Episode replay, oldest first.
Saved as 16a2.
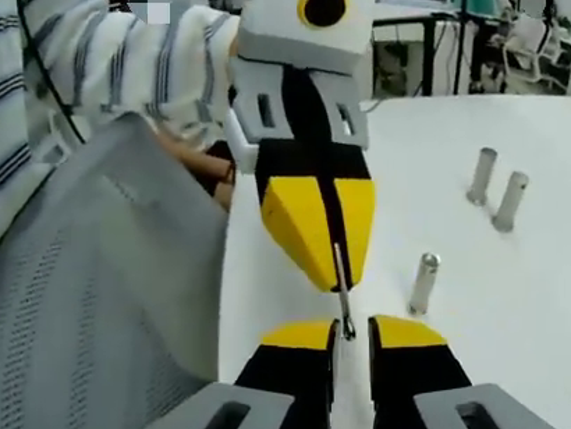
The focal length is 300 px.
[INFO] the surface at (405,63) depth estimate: 200.2 cm.
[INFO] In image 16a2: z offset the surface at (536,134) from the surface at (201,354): 12.9 cm.
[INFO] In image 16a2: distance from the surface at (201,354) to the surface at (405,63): 243.9 cm.
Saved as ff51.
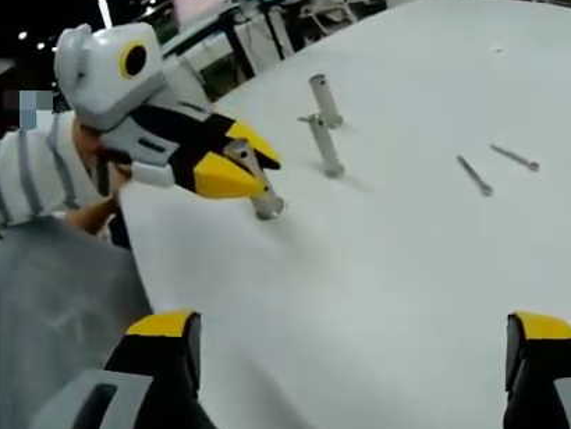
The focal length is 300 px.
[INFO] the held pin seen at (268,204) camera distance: 20.8 cm.
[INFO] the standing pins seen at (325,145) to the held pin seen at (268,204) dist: 8.3 cm.
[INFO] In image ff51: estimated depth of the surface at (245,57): 87.4 cm.
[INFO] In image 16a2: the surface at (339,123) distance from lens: 14.5 cm.
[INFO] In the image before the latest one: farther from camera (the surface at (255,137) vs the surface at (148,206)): The surface at (148,206).
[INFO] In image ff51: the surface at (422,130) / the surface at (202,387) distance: 30.5 cm.
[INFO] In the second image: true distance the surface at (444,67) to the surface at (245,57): 71.1 cm.
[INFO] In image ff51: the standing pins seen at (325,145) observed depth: 25.1 cm.
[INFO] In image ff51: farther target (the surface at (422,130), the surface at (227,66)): The surface at (227,66).
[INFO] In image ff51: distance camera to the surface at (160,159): 18.3 cm.
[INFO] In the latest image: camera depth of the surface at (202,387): 18.0 cm.
